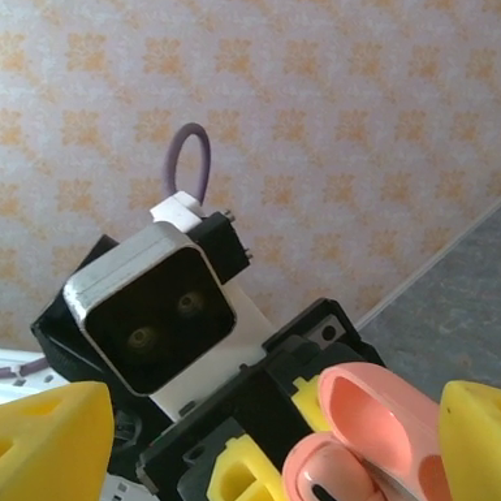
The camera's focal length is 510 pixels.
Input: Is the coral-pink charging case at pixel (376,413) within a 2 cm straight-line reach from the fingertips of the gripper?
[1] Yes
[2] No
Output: [2]
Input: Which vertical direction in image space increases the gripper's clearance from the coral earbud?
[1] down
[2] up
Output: [2]
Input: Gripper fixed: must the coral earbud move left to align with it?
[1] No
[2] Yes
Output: [2]
